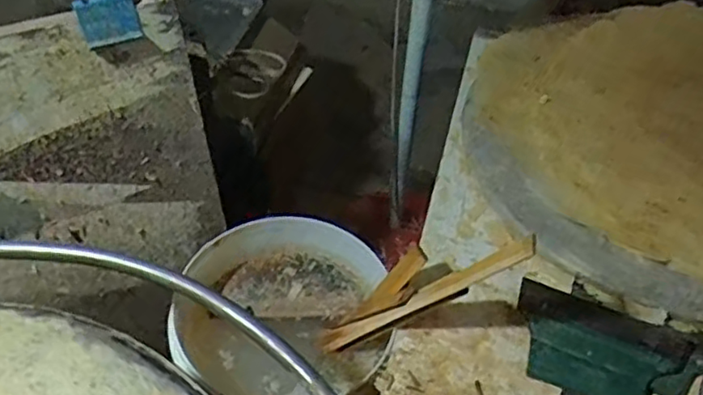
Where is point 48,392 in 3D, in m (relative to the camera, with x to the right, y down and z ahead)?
(-0.256, 0.165, 0.535)

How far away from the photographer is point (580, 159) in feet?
3.132

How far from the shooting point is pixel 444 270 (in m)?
0.853

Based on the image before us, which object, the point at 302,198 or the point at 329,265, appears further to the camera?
the point at 302,198

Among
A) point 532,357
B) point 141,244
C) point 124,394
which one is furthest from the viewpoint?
point 141,244

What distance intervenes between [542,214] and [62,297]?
2.361 ft

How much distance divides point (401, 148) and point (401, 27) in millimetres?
351

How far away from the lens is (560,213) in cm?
91.0

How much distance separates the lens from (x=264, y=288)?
2.968 feet

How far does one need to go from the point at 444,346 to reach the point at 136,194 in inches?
18.83

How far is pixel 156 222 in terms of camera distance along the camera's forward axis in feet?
3.138

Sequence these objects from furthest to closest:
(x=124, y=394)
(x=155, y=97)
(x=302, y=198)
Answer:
(x=302, y=198), (x=155, y=97), (x=124, y=394)

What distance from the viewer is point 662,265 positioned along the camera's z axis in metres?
0.843

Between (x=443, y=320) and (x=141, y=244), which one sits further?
(x=141, y=244)

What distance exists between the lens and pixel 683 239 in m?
0.863

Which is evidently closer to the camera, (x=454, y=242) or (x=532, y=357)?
(x=532, y=357)

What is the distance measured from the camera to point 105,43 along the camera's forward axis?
30.47 inches

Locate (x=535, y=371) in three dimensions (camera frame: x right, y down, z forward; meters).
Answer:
(0.217, 0.206, 0.761)

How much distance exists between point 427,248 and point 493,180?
0.522 ft

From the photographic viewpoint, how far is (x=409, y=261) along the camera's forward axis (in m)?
0.810

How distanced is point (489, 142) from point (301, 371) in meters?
0.520

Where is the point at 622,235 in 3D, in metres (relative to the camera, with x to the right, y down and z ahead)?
(0.368, 0.052, 0.878)

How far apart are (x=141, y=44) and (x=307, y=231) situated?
330 mm
